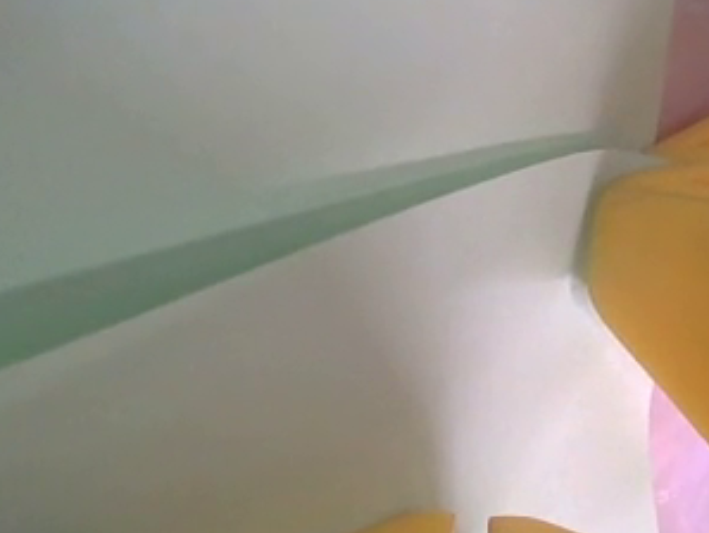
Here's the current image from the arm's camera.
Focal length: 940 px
What depth does the camera see the spot at (224,70) at? No need to be exact. Tell me briefly. The spot at (224,70) sits 7 cm from the camera.
In terms of distance to the camera, which is greater: the spot at (465,374) or the spot at (193,179)? Use a full sentence. Checking the spot at (465,374) against the spot at (193,179), the farther from the camera turns out to be the spot at (465,374).
Depth to the spot at (310,322), please. No need to be exact. Use a full sentence. Relative to the camera, the spot at (310,322) sits at a depth of 8 cm.
